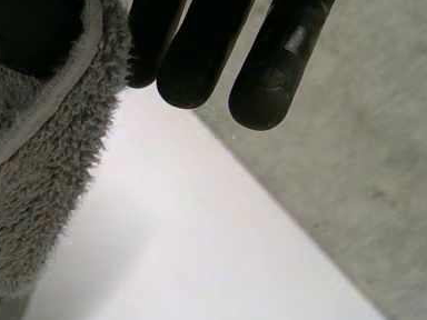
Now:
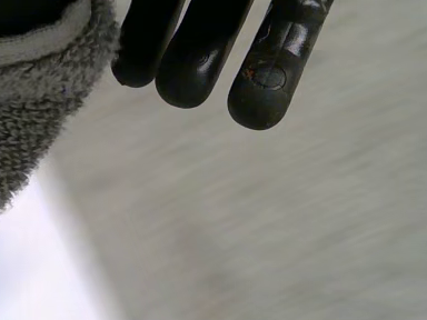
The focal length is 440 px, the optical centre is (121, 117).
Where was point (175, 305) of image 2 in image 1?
[352, 201]
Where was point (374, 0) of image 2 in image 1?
out of view
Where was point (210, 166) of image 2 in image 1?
[352, 52]
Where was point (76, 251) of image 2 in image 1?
[237, 176]
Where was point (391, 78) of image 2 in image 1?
out of view
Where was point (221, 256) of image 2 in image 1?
[390, 138]
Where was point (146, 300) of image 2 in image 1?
[319, 206]
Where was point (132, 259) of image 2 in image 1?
[293, 170]
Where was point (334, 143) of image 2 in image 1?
out of view
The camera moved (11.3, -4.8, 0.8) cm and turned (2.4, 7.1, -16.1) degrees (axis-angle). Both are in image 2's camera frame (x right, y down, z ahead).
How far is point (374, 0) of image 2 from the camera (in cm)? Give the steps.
Match in image 1: out of view, so can't triangulate
Depth ≈ 50.5 cm
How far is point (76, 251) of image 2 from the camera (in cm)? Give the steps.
Match in image 1: (237, 176)
Lens distortion: small
With the camera's turn undone = (237, 176) rotated by (-2.4, -7.1, 16.1) degrees = (159, 215)
Parallax in x = 159 − 76 = 83 px
Pixels from centre = 159 − 121 = 38 px
Depth = (focal length × move right − pixels from centre × move ahead) ÷ parallax = (440 × 11.3 − 38 × 0.8) ÷ 83 = (4972 − 30.4) ÷ 83 = 4941.6 ÷ 83 = 59.5 cm
